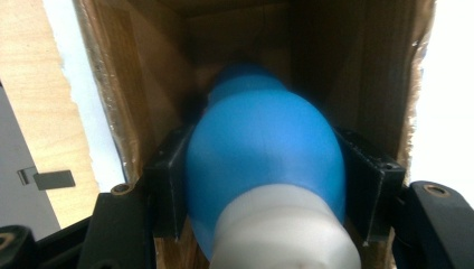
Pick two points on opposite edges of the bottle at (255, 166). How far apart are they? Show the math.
Actual size ≈ 5.1 cm
Endpoints: (186, 167), (342, 165)
Apparent size = √((342 − 186)² + (167 − 165)²) = 156 px
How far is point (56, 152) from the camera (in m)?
0.276
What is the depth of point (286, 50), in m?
0.224
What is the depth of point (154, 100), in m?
0.111
